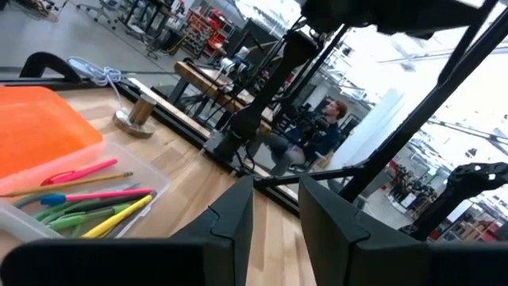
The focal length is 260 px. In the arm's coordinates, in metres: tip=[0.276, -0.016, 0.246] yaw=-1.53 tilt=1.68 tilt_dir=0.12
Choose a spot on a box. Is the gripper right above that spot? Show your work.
Box: at (75, 210)
Where the gripper would land: below the image
Error right in the image ≈ -0.128 m
Error up in the image ≈ 0.183 m
Image right, in the arm's axes = (cos(yaw), sin(yaw)) = (cos(-1.53), sin(-1.53)) = (0.041, -0.999)
Image up, in the arm's axes = (-sin(yaw), cos(yaw)) = (0.999, 0.041)
Move = error right * image right + error up * image up = -0.128 * (0.041, -0.999) + 0.183 * (0.999, 0.041) = (0.178, 0.135) m
Goal = tip + move = (0.276, -0.016) + (0.178, 0.135) = (0.454, 0.119) m
Length of the move = sqrt(0.178^2 + 0.135^2) = 0.223 m
Lined up (within 0.02 m)? 0.223 >= 0.02, so no
